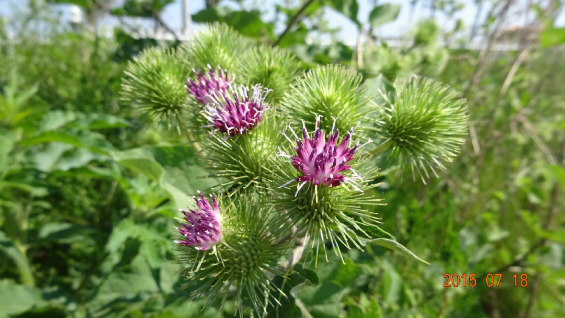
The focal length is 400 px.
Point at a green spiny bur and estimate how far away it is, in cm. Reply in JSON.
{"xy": [422, 125], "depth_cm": 14.0}
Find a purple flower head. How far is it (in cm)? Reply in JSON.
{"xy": [323, 159], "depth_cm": 11.4}
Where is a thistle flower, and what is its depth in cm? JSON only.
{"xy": [324, 191], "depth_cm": 12.0}
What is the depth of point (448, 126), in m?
0.143
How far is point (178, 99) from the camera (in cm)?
15.6
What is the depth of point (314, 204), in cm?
11.8
